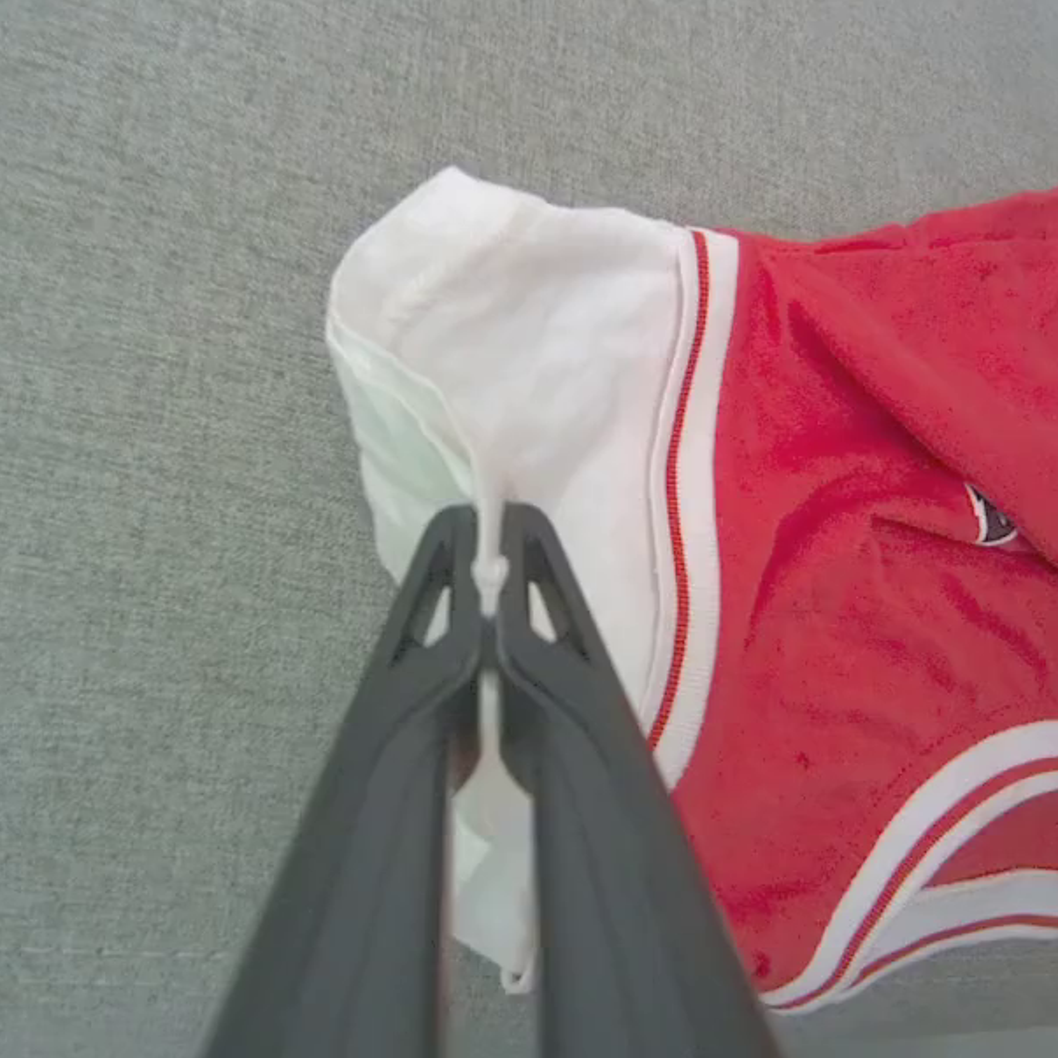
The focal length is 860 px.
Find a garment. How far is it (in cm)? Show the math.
Pixel: (1022, 592)
Edge pixels: (882, 229), (922, 956)
Size in pixels = √((922 − 882)² + (956 − 229)²) = 728 px
Actual size ≈ 19.2 cm
Depth = focal length × actual size / size in pixels = 860 × 19.2 / 728 = 22.7 cm
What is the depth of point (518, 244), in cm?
18.0
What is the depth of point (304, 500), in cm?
16.7
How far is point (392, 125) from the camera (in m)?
0.187
